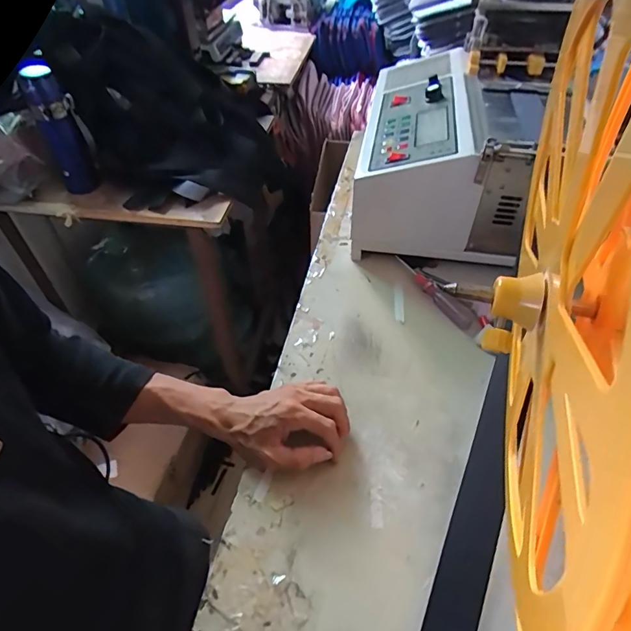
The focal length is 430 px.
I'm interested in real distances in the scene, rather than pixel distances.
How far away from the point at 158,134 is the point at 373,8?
1451mm

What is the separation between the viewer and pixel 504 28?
693 millimetres

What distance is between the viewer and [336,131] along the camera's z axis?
1578mm

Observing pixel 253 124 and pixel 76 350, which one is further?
pixel 253 124

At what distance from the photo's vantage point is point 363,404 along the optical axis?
1.567ft

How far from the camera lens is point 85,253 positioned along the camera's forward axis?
1346 millimetres

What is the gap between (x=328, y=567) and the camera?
0.368 metres

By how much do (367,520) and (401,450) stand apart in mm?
80

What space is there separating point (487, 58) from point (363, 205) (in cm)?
36.0

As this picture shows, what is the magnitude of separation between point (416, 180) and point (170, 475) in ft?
2.976

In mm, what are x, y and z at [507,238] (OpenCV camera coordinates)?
(253, -101, 570)

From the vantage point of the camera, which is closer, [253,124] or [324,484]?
[324,484]

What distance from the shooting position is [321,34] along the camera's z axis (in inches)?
76.87

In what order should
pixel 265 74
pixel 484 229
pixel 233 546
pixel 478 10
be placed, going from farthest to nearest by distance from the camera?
pixel 265 74, pixel 478 10, pixel 484 229, pixel 233 546

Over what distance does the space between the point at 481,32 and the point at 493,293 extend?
63.7 cm

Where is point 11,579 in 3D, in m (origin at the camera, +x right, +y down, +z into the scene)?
(-0.180, 0.156, 0.260)

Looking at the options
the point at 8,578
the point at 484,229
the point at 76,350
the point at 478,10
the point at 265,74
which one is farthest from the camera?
the point at 265,74

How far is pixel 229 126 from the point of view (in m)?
1.011

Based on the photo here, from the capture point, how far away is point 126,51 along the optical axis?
948mm

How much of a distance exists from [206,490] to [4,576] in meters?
1.139

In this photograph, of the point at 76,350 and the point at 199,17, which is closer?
the point at 76,350

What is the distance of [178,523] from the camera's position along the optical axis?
570 mm

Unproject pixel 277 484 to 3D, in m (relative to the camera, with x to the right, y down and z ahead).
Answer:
(-0.036, 0.162, 0.418)
